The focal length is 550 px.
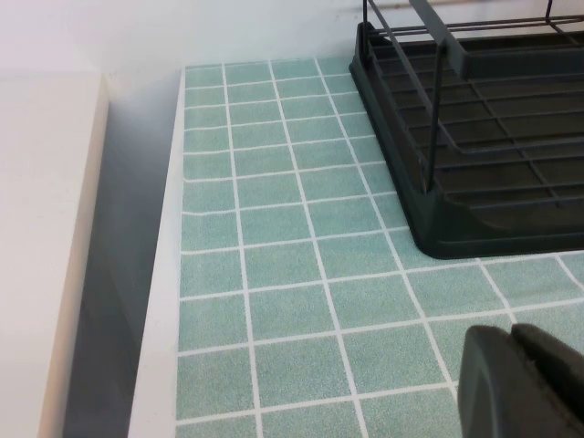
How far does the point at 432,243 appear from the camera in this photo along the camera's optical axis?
353 millimetres

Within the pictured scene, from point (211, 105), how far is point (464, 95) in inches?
9.13

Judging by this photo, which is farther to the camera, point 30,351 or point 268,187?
point 268,187

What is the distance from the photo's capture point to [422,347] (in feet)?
0.987

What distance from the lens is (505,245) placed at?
35.1cm

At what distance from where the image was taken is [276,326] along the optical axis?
316 mm

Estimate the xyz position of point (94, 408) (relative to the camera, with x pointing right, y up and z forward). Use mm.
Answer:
(-321, -296, 900)

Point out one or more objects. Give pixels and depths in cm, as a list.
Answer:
- pale counter (46, 228): 40.3 cm
- green tiled table (273, 273): 35.0 cm

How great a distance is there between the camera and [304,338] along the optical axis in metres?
0.309

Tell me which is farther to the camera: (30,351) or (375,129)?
(375,129)

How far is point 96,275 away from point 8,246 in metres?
0.372

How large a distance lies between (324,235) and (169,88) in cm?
32.2

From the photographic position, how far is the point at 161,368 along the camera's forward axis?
29.7 cm

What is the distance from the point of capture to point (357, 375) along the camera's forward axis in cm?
28.8

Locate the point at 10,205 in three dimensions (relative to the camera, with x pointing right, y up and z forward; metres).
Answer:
(-0.215, 0.014, 0.425)

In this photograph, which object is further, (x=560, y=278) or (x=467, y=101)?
(x=467, y=101)

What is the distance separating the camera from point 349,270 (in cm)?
35.0

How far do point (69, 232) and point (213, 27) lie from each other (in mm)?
284
